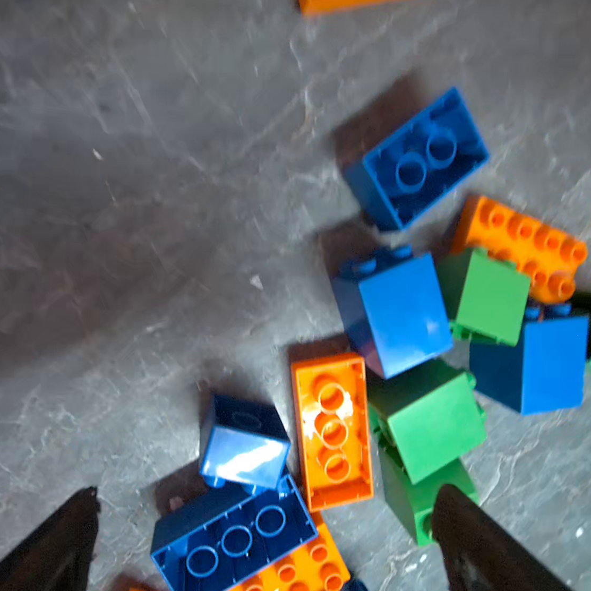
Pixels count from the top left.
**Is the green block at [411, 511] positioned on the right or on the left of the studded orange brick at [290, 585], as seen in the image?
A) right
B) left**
A) right

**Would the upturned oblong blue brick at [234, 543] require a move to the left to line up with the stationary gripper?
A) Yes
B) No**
B) No

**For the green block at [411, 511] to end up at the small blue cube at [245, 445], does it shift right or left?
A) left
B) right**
A) left

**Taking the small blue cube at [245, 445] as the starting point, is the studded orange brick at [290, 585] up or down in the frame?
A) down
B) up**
A) down

